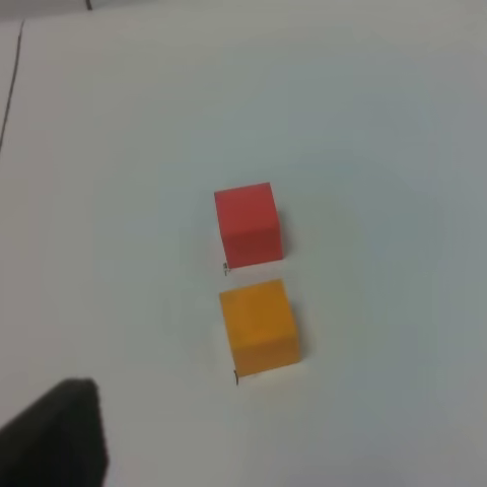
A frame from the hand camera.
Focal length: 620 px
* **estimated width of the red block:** 4.0 centimetres
